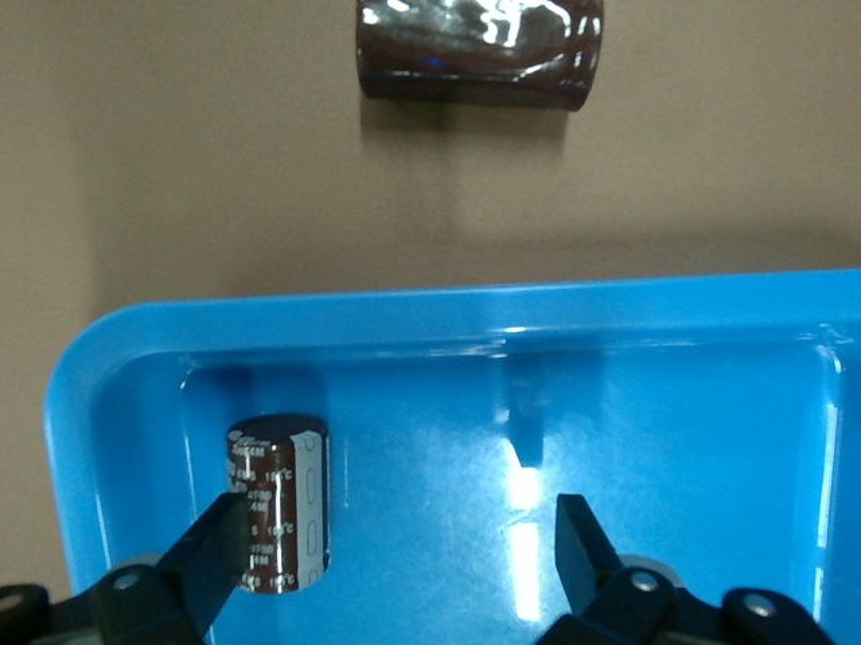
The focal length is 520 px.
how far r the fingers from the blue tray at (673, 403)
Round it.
0.10 meters
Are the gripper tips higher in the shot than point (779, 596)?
yes
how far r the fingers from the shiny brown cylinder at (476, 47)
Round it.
0.14 meters
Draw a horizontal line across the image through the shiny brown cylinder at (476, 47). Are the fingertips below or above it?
below
